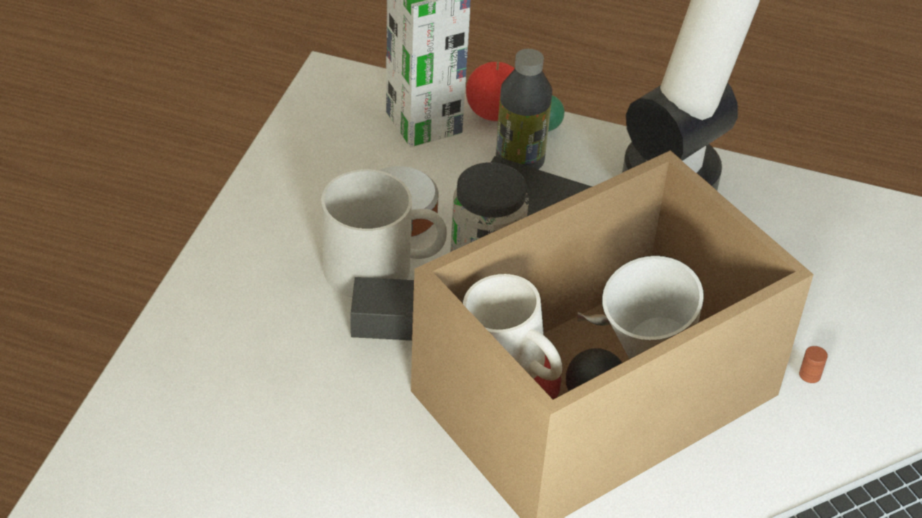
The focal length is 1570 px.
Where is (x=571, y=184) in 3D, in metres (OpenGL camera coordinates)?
(0.121, 0.081, -1.708)

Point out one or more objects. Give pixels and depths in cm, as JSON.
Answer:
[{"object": "mug", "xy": [511, 311], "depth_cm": 145.2}]

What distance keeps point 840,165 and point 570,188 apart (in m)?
1.224

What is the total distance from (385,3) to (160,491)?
1.801 meters

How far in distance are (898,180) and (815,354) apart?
132.9 centimetres

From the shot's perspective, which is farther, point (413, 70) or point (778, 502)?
point (413, 70)

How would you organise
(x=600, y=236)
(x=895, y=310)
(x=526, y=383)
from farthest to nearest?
1. (x=895, y=310)
2. (x=600, y=236)
3. (x=526, y=383)

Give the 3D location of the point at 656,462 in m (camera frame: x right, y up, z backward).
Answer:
(0.183, -0.190, -1.464)

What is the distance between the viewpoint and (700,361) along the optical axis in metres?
1.388

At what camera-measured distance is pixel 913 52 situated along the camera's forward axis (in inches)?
119.49

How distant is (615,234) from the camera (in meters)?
1.541

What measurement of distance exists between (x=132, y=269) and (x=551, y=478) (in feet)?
4.378

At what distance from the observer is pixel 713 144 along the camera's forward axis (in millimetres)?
2815

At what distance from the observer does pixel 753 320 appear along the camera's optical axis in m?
1.400

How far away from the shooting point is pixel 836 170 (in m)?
2.779

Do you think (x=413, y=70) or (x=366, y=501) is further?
(x=413, y=70)

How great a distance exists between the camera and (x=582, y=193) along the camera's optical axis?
147.8 cm

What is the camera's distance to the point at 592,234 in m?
1.515
